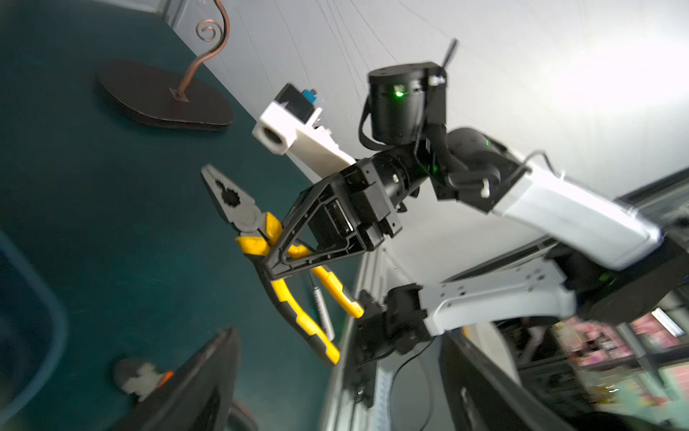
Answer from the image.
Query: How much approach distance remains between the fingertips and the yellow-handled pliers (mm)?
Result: 99
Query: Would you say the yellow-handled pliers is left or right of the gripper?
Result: left
